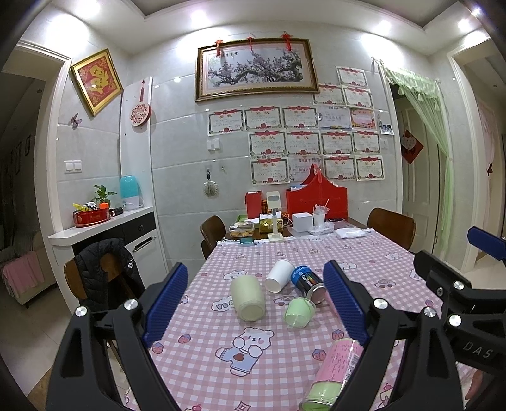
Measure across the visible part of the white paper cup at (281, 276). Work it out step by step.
Actual size ≈ 6.0 cm
Edges: (270, 270), (288, 281)
Apparent size = √((288 - 270)² + (281 - 270)²) = 21 px
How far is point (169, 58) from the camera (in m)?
1.241
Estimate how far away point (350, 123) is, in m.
1.291
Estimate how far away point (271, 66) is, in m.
1.233
